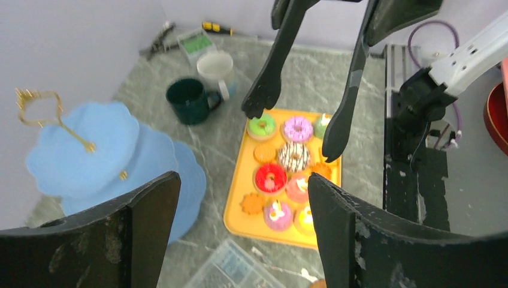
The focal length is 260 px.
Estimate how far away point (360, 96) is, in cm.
66.0
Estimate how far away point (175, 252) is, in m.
0.487
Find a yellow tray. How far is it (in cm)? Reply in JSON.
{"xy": [245, 225], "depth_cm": 50.3}
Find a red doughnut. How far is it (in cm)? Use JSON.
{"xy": [270, 176], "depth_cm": 53.1}
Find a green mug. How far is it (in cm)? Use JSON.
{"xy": [200, 108], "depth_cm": 59.6}
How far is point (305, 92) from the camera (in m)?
0.679
